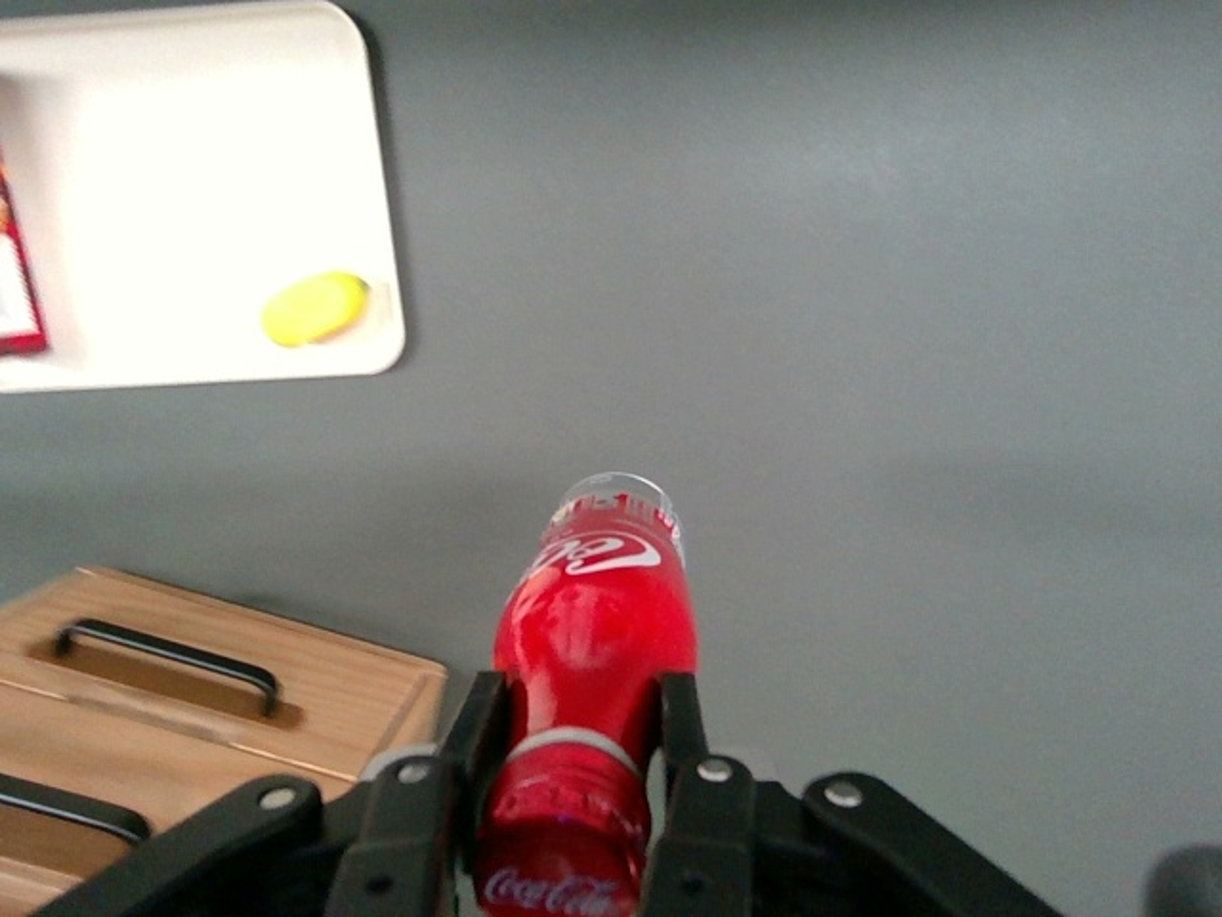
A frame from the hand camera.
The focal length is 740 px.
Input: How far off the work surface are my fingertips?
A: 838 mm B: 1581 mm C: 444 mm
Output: C
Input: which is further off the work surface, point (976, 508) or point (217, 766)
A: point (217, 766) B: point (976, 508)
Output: A
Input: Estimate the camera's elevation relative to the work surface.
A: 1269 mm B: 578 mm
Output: B
